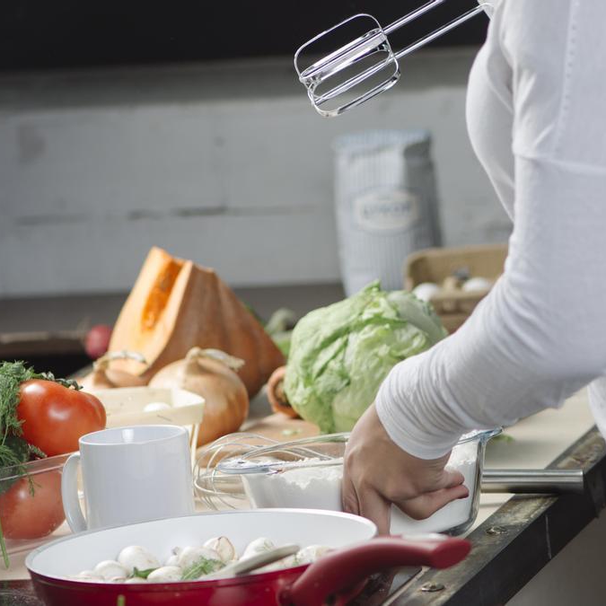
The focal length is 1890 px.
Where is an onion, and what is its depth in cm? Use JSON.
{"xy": [211, 388], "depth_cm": 183.0}
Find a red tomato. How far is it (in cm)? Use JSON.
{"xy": [57, 416], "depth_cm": 153.3}
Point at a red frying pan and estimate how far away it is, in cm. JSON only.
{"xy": [249, 586], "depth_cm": 119.8}
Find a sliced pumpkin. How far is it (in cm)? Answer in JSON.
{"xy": [188, 320], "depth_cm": 203.9}
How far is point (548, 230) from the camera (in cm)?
115.8
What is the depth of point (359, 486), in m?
1.36
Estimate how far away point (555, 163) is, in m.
1.15
